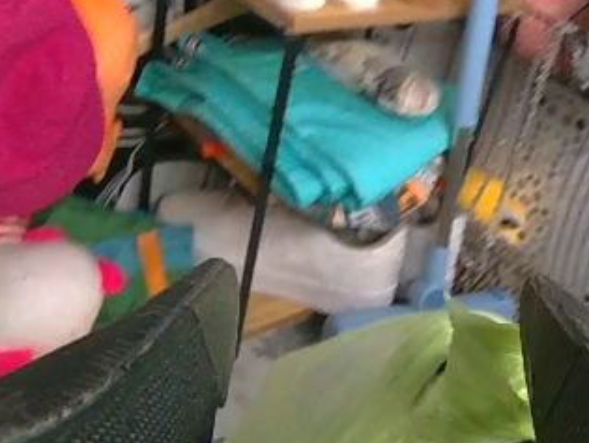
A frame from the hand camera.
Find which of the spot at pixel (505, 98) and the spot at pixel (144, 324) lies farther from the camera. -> the spot at pixel (505, 98)
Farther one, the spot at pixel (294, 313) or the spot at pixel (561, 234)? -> the spot at pixel (561, 234)
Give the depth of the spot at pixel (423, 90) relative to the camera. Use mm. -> 691 millimeters
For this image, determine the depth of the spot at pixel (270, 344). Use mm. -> 794 millimeters
